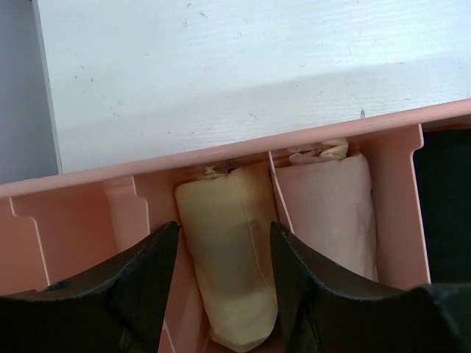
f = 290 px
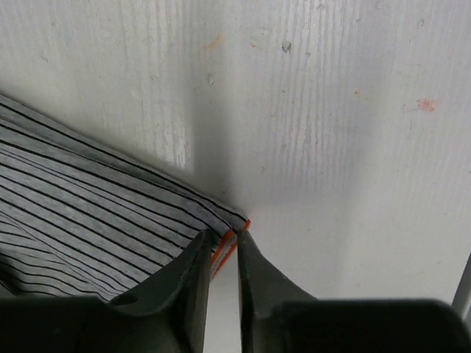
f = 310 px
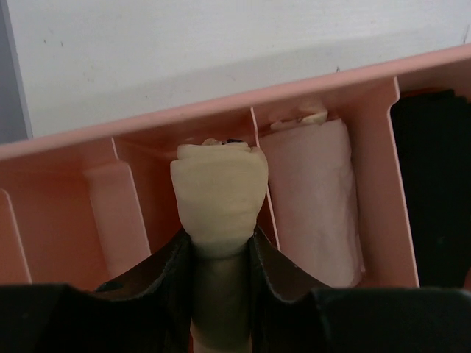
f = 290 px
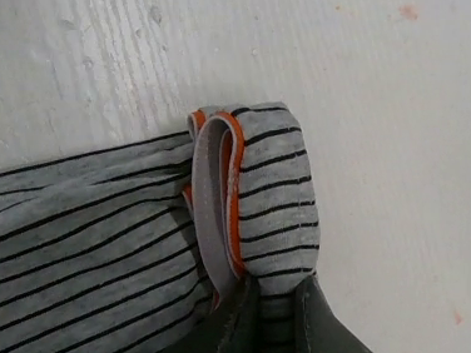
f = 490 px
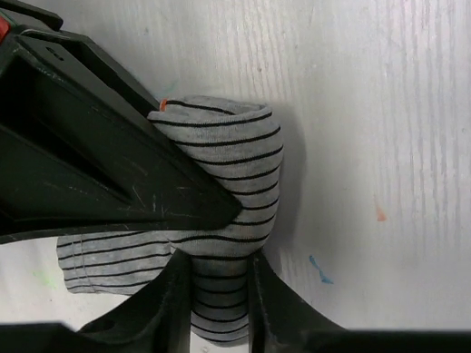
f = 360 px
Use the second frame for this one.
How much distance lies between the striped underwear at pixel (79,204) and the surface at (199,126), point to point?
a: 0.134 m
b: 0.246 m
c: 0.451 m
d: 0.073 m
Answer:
d
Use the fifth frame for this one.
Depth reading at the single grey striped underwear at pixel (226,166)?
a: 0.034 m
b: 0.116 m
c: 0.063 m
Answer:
b
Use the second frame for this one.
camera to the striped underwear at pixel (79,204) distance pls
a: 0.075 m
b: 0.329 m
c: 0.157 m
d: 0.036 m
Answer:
c
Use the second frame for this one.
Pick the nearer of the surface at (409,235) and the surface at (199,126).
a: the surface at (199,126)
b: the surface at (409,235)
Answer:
a
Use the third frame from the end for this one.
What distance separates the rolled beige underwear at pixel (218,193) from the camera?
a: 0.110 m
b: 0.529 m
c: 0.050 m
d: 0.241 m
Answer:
a
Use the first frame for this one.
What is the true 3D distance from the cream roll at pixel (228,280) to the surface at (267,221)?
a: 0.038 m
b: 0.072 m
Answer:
a
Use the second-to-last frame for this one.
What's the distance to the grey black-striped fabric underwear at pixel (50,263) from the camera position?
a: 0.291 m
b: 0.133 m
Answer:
b
